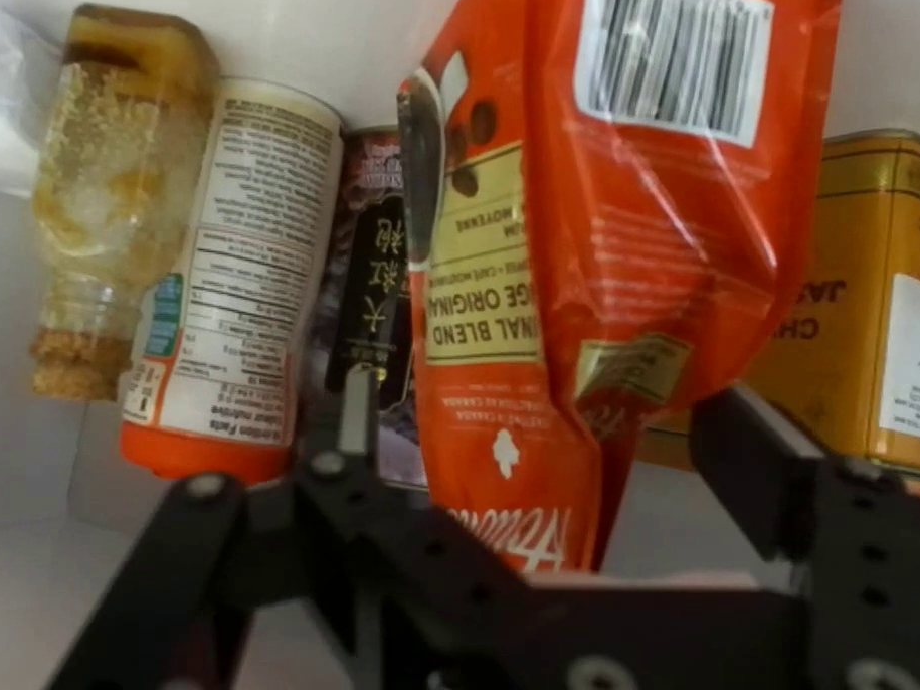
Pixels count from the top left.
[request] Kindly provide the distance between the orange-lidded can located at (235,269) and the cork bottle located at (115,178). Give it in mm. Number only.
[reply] 51
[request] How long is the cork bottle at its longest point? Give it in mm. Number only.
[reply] 120
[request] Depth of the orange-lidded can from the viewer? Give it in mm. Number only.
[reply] 257
